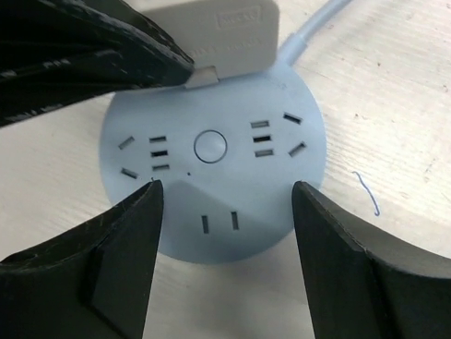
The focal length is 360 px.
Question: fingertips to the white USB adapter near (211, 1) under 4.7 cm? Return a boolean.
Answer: false

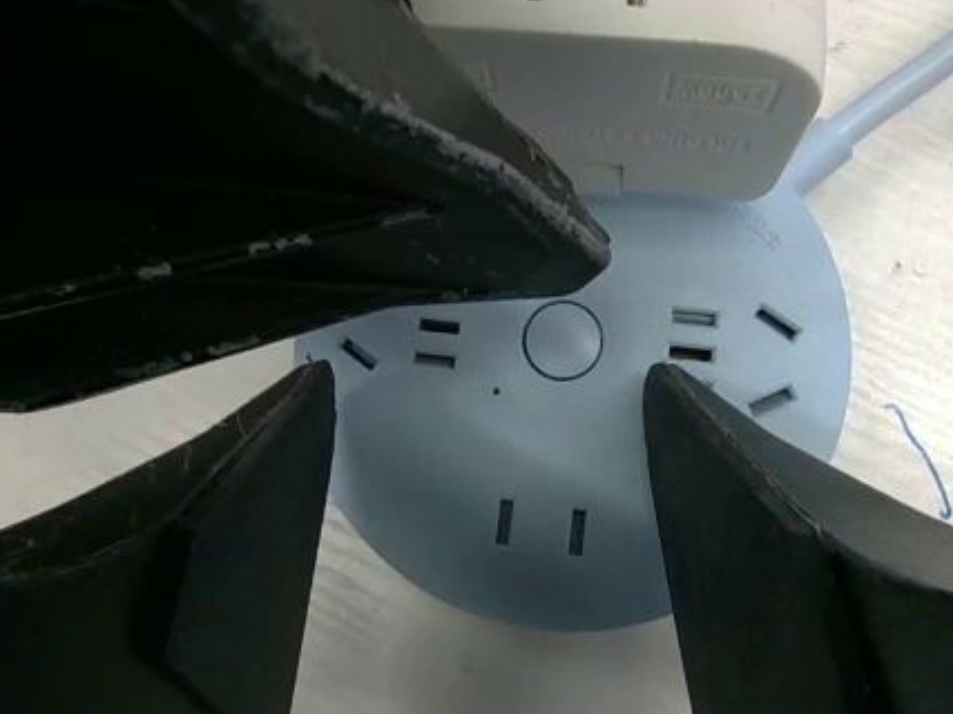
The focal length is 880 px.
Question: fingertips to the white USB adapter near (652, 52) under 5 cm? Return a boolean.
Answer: false

